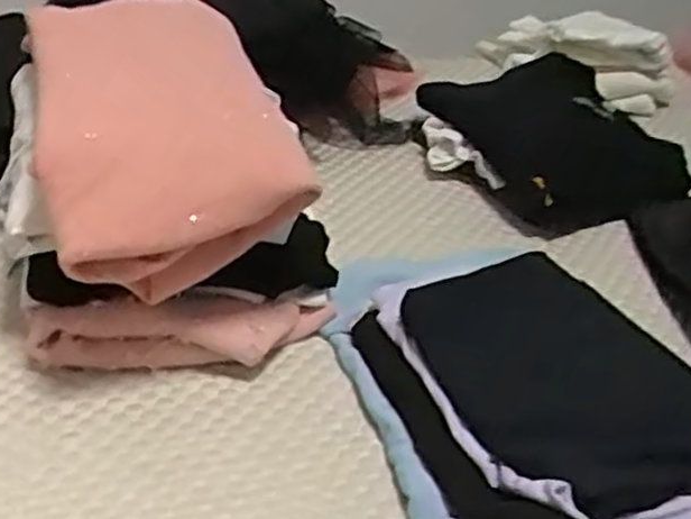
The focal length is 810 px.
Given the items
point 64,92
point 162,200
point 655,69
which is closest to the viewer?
point 162,200

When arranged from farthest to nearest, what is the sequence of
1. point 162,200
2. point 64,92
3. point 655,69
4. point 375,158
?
point 655,69 → point 375,158 → point 64,92 → point 162,200

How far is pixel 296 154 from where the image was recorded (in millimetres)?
641

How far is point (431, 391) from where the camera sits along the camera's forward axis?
629 millimetres

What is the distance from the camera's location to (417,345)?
66.5cm

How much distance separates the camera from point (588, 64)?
1.156 m

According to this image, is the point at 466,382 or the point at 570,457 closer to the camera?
the point at 570,457

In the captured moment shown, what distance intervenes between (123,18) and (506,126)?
1.668ft

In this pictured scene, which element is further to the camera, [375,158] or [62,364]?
[375,158]

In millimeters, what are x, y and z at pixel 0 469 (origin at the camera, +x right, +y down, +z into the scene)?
(-254, 154, 594)

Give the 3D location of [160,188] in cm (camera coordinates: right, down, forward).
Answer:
(-13.8, -5.3, 60.5)

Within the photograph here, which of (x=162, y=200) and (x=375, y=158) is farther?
(x=375, y=158)

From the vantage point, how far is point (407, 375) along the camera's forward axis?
65.7 centimetres

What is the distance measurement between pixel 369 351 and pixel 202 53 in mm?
337

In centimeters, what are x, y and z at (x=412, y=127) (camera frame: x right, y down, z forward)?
(8.9, -17.6, 107.9)

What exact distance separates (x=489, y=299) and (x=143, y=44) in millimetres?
420

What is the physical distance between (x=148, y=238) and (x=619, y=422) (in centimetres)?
36.7

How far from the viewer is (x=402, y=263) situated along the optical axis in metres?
0.807

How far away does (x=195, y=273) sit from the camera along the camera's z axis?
2.084 ft

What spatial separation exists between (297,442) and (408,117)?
577mm

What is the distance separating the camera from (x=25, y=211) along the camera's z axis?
637 mm

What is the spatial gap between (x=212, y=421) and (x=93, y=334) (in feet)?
0.417

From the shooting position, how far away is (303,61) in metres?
1.078
